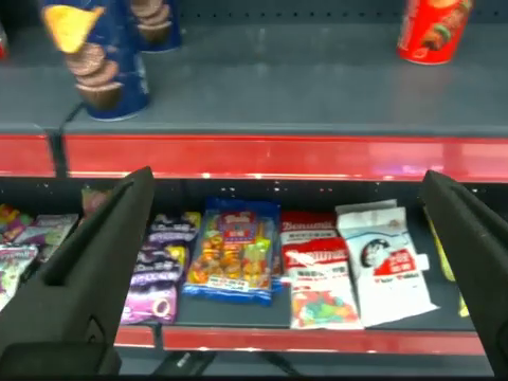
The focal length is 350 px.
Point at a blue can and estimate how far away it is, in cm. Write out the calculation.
Location: (91, 32)
Edges: (67, 66), (136, 39)
Span in the image = sqrt((136 - 67)^2 + (66 - 39)^2) = 74 px
Actual span: about 6.4 cm
Depth = focal length * actual span / span in the image = 350 * 6.4 / 74 = 30.3 cm
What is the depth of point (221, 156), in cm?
32.0
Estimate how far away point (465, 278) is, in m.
0.100
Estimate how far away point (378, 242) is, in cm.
67.4
